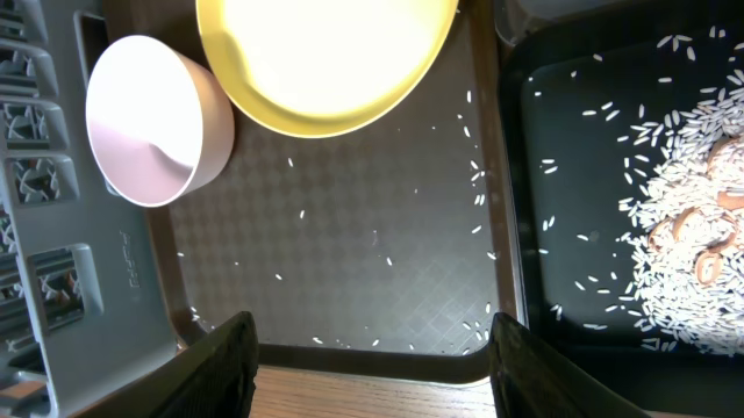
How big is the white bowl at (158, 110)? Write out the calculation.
Physical size ≈ 11.4 cm
Edge pixels: (116, 42), (192, 190)
Size in the image = sqrt((192 - 116)^2 + (190 - 42)^2) = 166 px
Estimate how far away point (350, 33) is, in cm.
24.3
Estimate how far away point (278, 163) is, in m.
0.281
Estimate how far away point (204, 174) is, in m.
0.275
